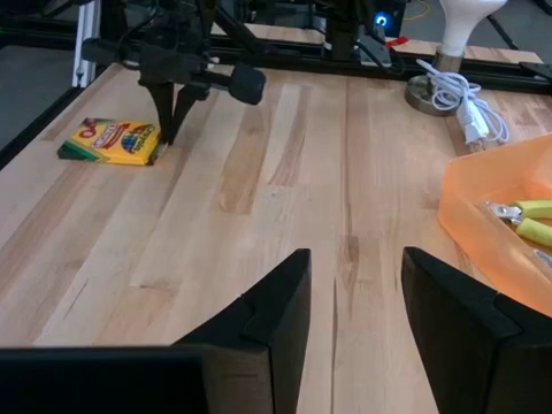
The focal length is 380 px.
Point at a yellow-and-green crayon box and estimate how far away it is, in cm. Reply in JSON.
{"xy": [108, 142], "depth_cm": 42.9}
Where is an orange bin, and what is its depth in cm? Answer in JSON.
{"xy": [551, 167], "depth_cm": 43.6}
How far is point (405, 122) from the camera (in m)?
0.53
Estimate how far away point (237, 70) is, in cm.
42.2
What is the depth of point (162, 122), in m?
0.43
